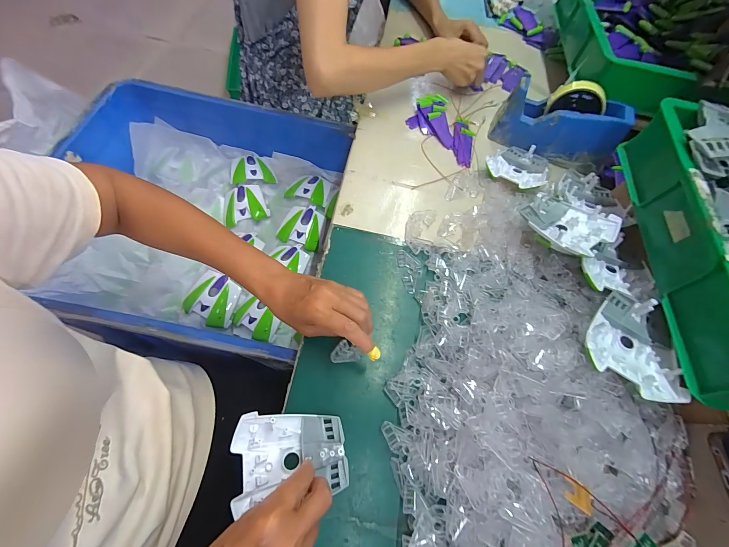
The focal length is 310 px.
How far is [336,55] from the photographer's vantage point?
18.25 inches

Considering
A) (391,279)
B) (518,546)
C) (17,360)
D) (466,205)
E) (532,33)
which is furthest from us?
(532,33)

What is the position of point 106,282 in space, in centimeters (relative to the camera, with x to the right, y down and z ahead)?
(-46.4, 1.6, 55.1)

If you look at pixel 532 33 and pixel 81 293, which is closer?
pixel 81 293

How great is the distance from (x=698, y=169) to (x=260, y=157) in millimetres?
748

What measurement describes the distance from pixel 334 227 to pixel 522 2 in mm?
831

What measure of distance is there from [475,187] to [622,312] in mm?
270

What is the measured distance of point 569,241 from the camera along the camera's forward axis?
41.7cm

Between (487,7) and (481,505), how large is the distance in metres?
1.033

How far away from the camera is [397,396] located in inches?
14.06

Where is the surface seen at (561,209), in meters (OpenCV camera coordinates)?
(0.288, -0.094, 0.447)

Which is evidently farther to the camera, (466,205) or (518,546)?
(466,205)

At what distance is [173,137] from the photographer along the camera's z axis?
718 millimetres

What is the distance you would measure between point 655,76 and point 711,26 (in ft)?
0.883

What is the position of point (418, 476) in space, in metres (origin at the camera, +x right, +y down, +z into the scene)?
(0.056, 0.210, 0.318)

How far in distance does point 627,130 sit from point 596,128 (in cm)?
4.4

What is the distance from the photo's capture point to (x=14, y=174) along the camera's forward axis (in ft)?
0.768

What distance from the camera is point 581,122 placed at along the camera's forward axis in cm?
49.7

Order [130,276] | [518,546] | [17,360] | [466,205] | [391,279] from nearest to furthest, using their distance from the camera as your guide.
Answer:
[17,360], [518,546], [391,279], [466,205], [130,276]

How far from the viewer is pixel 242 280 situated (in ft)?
1.169

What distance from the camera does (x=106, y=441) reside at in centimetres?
32.0

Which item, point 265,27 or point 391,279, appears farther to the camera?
point 265,27

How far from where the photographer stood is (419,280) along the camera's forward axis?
43.1cm
